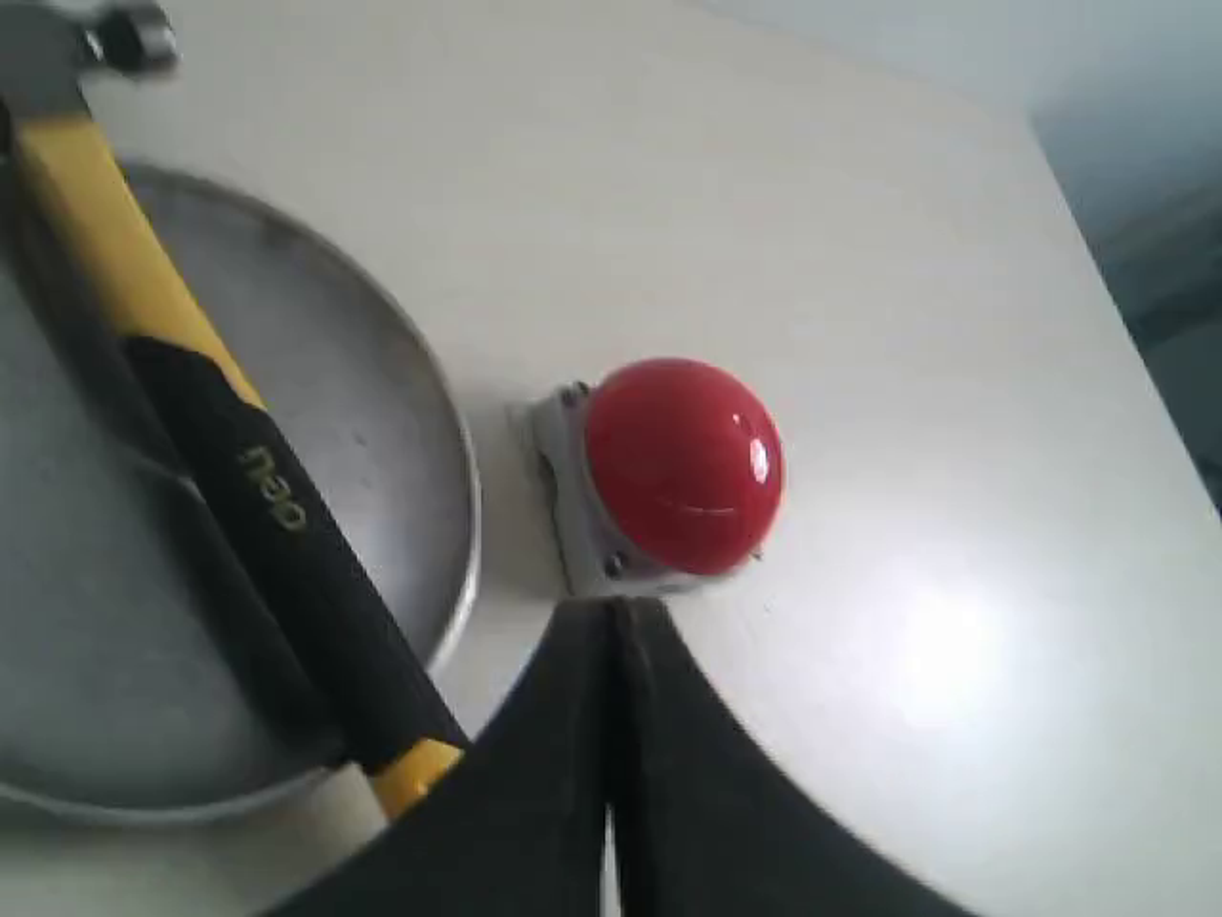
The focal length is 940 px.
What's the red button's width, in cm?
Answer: Approximately 7.7 cm
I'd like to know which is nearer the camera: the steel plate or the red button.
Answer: The steel plate
